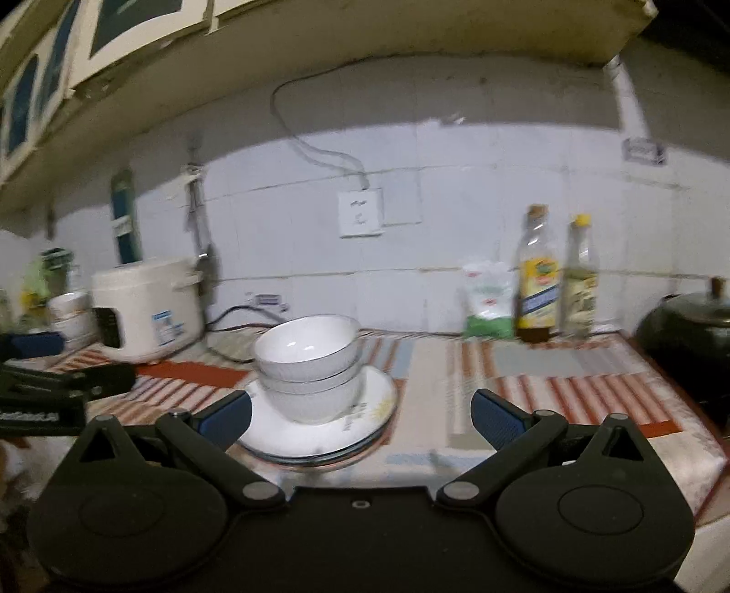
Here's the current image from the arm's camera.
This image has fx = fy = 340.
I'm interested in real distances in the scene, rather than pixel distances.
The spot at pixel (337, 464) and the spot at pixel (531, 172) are 61 centimeters apart.
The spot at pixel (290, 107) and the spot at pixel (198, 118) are 26 centimeters apart.
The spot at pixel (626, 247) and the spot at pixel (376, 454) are 65 centimeters apart.
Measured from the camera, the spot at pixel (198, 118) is 68 centimeters away.
